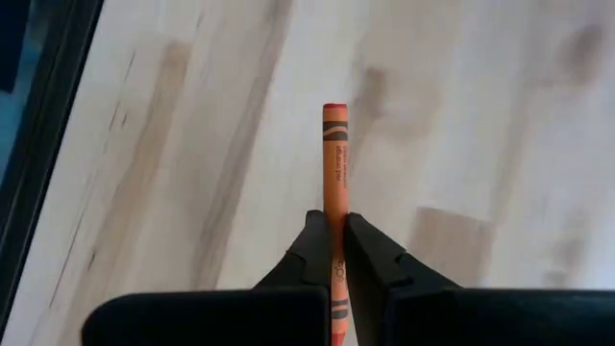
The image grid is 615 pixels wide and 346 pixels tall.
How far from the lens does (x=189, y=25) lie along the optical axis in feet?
0.53

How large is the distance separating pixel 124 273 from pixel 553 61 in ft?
0.81

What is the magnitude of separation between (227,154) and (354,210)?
0.07 m

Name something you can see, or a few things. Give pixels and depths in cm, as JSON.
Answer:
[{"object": "orange crayon", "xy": [333, 155], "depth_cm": 10.1}]

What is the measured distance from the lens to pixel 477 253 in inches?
6.22

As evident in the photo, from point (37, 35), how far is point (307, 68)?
0.459 ft

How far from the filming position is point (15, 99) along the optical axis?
15.6cm

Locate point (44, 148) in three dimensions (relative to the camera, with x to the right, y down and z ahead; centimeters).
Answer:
(-13.7, -1.2, 15.6)

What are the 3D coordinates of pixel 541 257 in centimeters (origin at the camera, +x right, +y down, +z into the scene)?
(11.7, 4.3, 15.8)

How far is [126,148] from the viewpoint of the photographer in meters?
0.16

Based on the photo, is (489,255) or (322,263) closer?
(322,263)

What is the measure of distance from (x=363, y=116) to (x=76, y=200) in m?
0.15

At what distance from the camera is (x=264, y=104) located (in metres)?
0.16

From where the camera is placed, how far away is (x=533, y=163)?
0.16 m

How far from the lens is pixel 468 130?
0.526ft

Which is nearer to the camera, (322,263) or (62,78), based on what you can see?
(322,263)

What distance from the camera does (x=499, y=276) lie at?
6.21 inches
